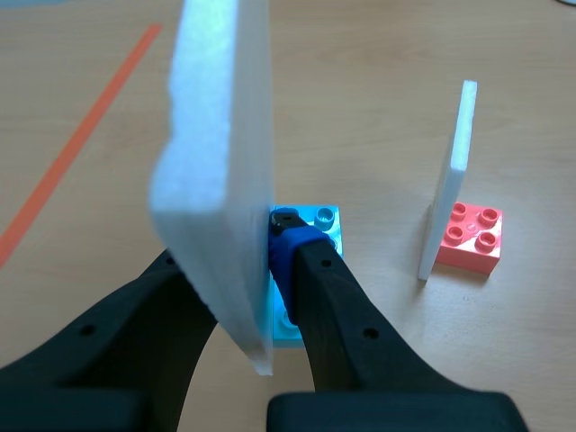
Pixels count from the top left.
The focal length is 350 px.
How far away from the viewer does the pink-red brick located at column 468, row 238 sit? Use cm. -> 19.3 centimetres
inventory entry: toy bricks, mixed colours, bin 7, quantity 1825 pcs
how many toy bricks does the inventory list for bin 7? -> the inventory lists 1825 pcs in bin 7.
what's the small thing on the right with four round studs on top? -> a toy building brick
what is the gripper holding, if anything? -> a flat white panel
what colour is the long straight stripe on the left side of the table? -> orange-red
